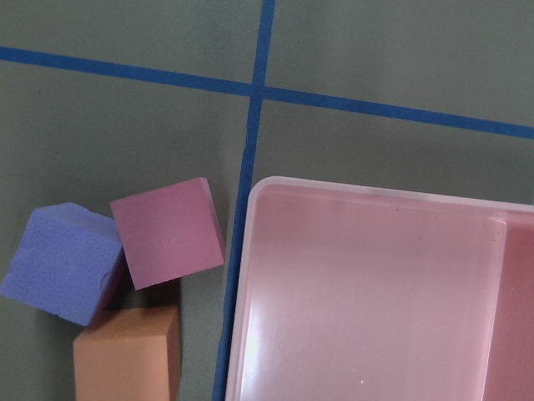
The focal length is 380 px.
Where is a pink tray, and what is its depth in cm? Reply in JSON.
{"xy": [375, 293], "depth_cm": 32.5}
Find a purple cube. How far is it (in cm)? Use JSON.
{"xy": [62, 263], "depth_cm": 24.6}
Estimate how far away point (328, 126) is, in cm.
31.4
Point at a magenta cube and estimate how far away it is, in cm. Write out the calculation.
Position in the image: (167, 232)
Edge pixels: (158, 189), (181, 276)
Span in pixels = sqrt((181 - 158)**2 + (276 - 189)**2) = 90 px
True span ~ 5.9 cm
Depth = focal length * true span / span in pixels = 380 * 5.9 / 90 = 24.9 cm
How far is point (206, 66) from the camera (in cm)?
30.2
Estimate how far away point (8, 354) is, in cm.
30.2
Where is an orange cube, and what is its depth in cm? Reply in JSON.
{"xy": [129, 355], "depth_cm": 25.3}
